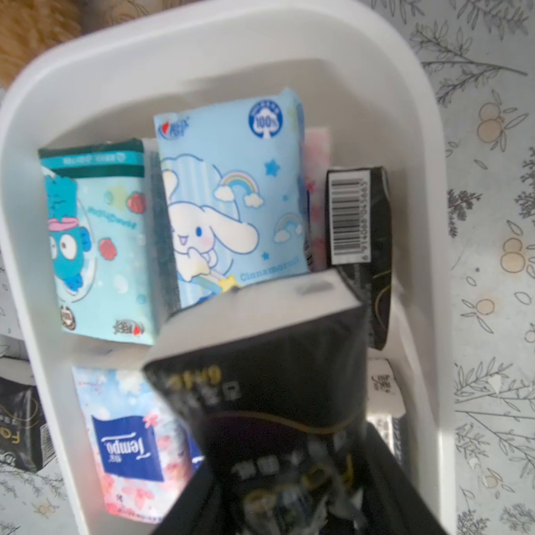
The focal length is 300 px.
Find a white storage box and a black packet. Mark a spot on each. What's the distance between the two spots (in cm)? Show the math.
White storage box: at (218, 51), depth ~ 9.4 cm
Black packet: at (357, 218), depth ~ 10.7 cm
Difference in the image plane ~ 6.6 cm
Depth difference = 10.7 - 9.4 = 1.3 cm
Distance = sqrt(difference in the image plane**2 + depth difference**2) = sqrt(6.6**2 + 1.3**2) = 6.7 cm
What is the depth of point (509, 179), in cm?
14.1
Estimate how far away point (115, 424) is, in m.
0.127
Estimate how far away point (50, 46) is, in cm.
14.0
